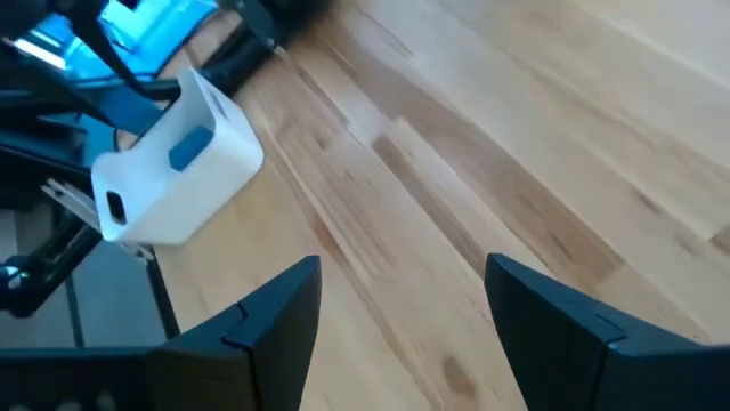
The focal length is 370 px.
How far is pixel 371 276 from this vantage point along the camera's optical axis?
346 mm

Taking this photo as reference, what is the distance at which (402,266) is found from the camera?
336mm

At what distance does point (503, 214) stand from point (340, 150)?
185 mm

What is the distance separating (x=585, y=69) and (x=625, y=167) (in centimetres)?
9.3

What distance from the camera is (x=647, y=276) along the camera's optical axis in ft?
0.837

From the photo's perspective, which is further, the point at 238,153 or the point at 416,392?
the point at 238,153

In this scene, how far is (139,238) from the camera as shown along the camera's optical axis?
423 millimetres

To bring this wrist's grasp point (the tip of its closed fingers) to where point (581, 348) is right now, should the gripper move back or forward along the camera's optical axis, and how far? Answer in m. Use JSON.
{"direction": "back", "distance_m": 0.044}

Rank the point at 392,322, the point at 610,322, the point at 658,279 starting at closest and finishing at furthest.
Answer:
1. the point at 610,322
2. the point at 658,279
3. the point at 392,322

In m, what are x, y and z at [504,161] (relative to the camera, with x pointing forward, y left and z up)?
(0.320, -0.116, 0.040)

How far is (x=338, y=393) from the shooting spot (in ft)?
1.084

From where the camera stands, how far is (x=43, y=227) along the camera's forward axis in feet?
7.923

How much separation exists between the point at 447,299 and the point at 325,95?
26.9 centimetres

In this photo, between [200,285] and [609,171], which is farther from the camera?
[200,285]

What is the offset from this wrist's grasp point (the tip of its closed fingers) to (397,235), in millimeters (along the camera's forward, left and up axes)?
(237, -14, -8)

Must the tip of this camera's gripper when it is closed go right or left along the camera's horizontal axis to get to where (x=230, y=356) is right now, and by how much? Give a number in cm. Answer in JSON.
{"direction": "left", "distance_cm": 3.1}

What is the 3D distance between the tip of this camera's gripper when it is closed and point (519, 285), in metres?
0.034

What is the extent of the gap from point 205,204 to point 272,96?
0.525 feet

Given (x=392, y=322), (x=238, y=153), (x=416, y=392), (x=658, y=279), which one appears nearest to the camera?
(x=658, y=279)

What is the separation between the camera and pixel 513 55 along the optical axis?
13.47 inches

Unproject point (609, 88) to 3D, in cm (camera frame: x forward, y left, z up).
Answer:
(29.8, -19.4, 9.6)

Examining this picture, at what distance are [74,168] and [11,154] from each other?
6.0cm

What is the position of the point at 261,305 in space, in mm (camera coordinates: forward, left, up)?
(73, 22, -19)

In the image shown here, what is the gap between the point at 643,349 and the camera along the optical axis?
0.056 metres

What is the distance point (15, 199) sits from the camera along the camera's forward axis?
2392mm

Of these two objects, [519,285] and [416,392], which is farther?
[416,392]

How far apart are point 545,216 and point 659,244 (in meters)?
0.076
